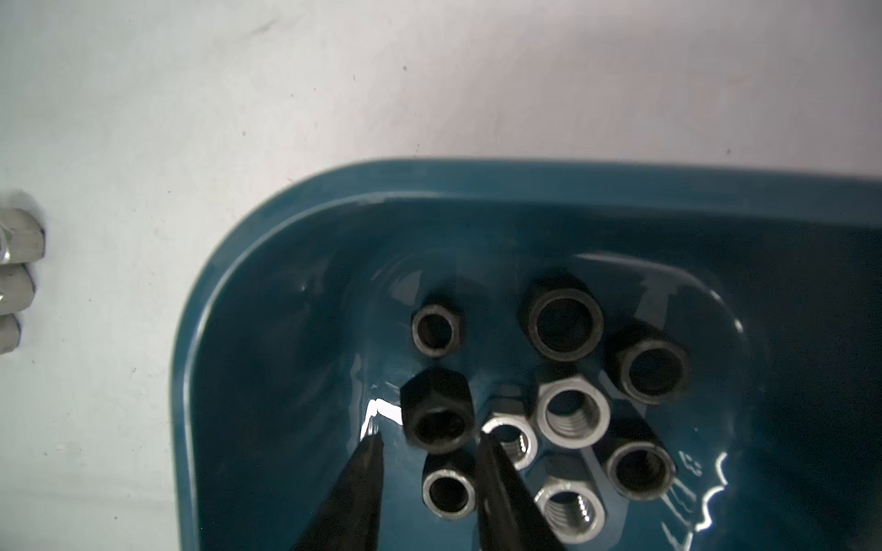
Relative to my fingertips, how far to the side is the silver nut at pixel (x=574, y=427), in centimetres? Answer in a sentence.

My estimate is 4.7 cm to the right.

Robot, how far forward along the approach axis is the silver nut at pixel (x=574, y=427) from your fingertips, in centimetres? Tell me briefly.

1.0 cm more.

